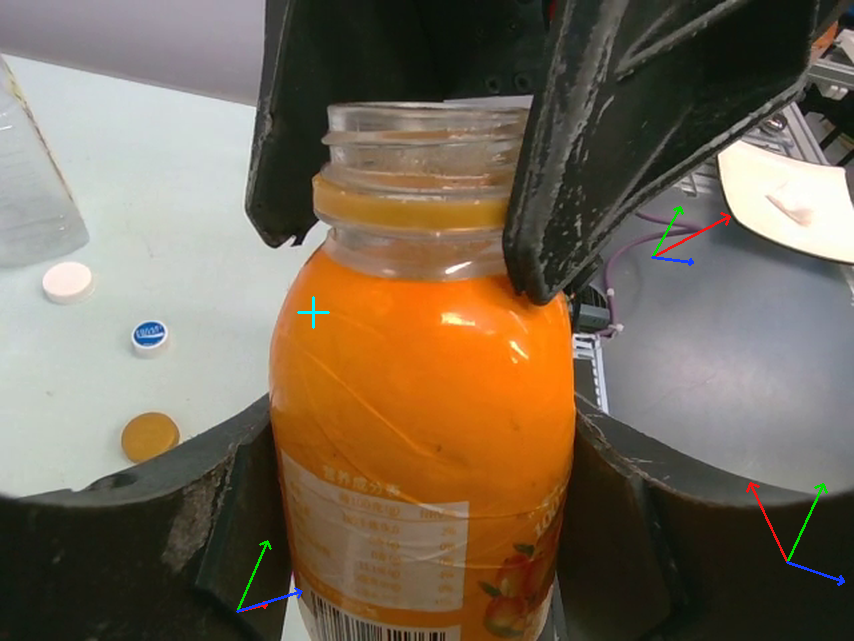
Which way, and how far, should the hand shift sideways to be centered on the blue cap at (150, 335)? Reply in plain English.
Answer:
The lateral offset of the blue cap at (150, 335) from the gripper fingertips is 24.1 cm left.
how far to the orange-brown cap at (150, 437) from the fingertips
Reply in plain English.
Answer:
Measured from the fingertips, the orange-brown cap at (150, 437) is 34.3 cm away.
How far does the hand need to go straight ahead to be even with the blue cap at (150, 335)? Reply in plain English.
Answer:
The forward offset of the blue cap at (150, 335) from the gripper's fingertips along the tool axis is 19.7 cm.
